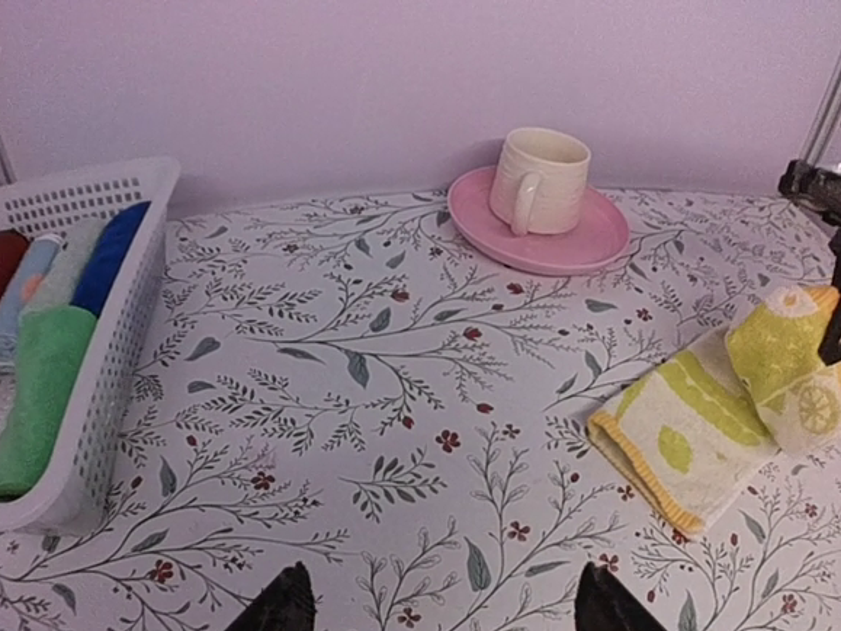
**Would pulling the green towel @ (57, 333) to the left bring it closer to the centre of the photo?
(A) yes
(B) no**
B

**Turning the image 90 degrees counterclockwise, in which half would the yellow towel @ (692, 429) land, top or bottom?
(A) bottom
(B) top**
B

**Where should a robot be, right or left of the yellow towel @ (692, 429), to push it away from the side edge of the picture it's nearest?
(A) left
(B) right**
B

**Would the part of the green towel @ (57, 333) be in the half of this photo touching the neighbouring image if the neighbour went on the left?
(A) yes
(B) no**
A

